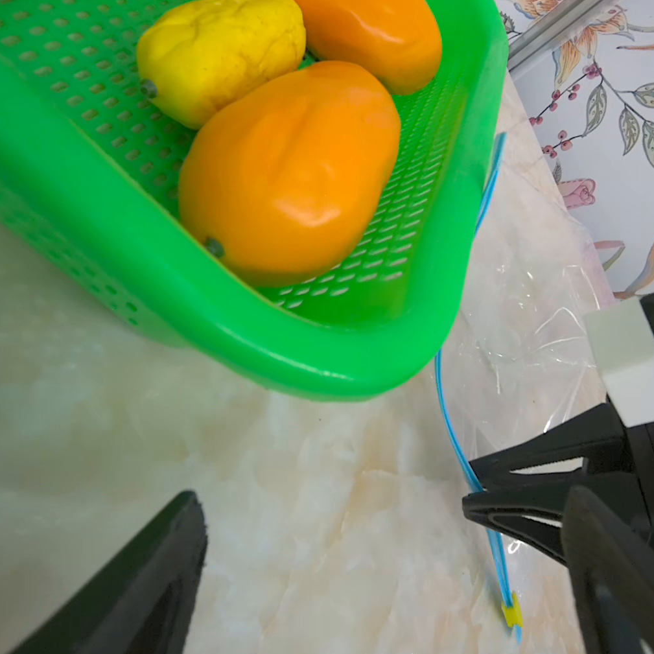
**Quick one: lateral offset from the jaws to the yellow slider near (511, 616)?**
Probably 2.8 inches right.

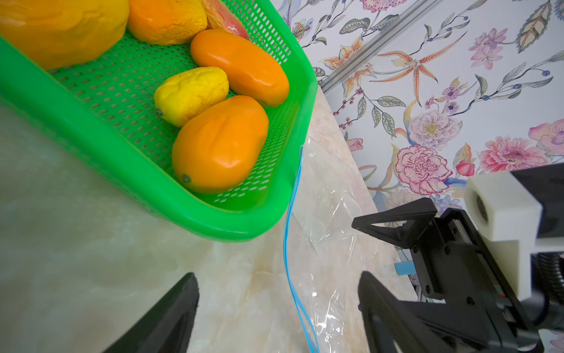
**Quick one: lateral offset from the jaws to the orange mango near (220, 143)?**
Probably 1.9 inches left.

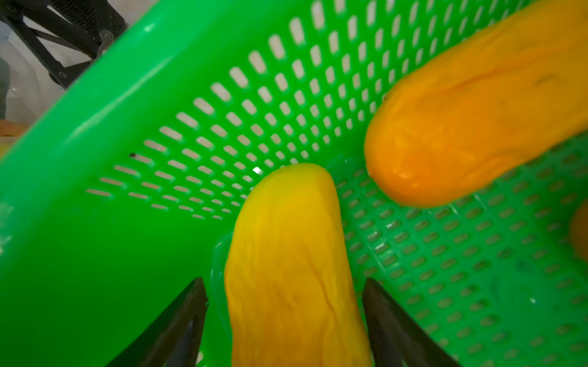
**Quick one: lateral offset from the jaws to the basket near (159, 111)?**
Probably 1.5 inches left.

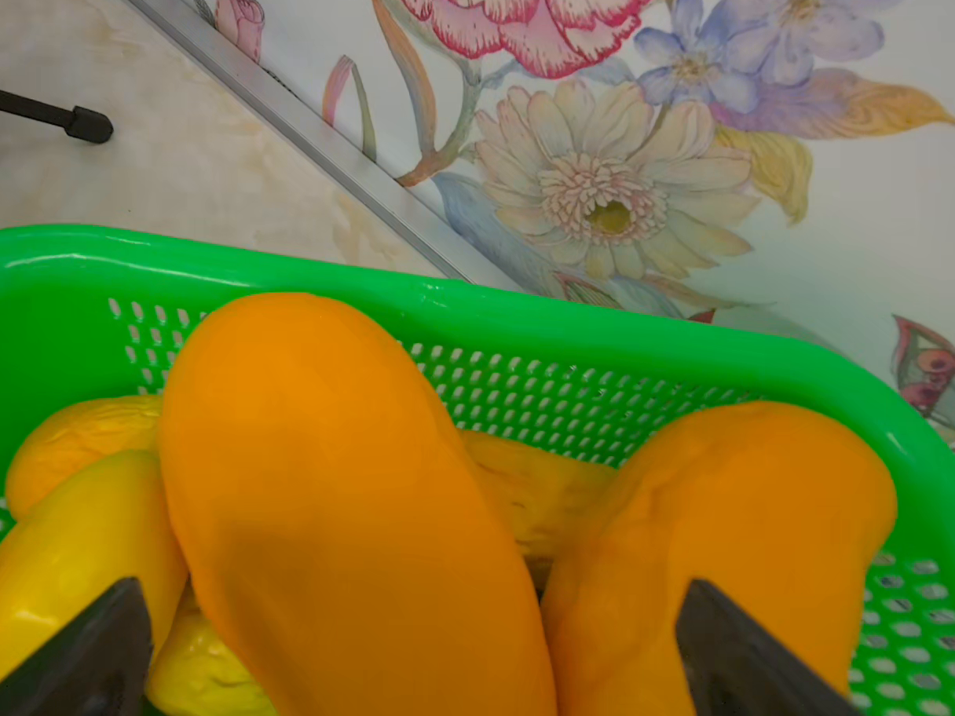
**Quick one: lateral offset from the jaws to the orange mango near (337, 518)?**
Probably 0.8 inches left.

